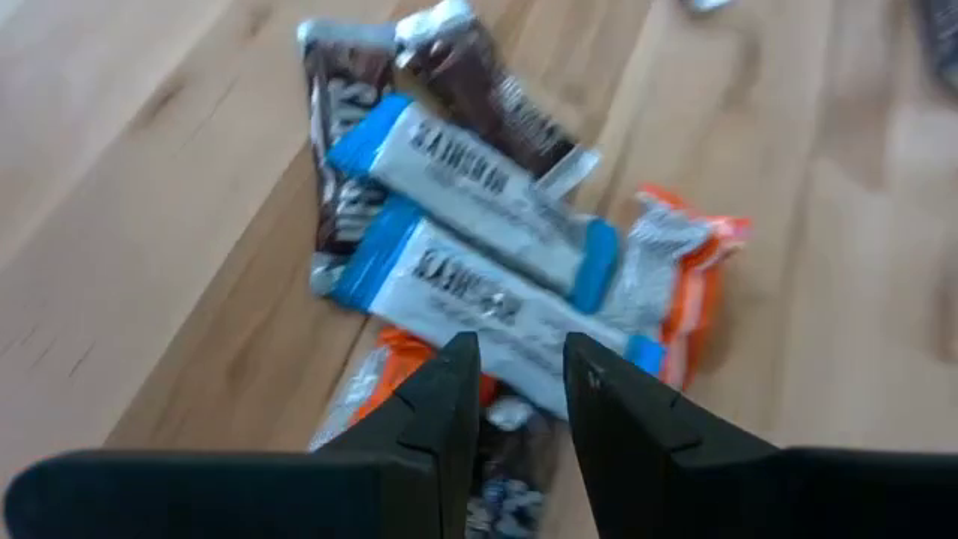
Relative to the jaws, the side-to-side position of the white-blue bar at pixel (502, 312) is 0.2 inches left.
Depth-wise, along the approach, the white-blue bar at pixel (502, 312) lies in front of the fingers by 1.1 inches.
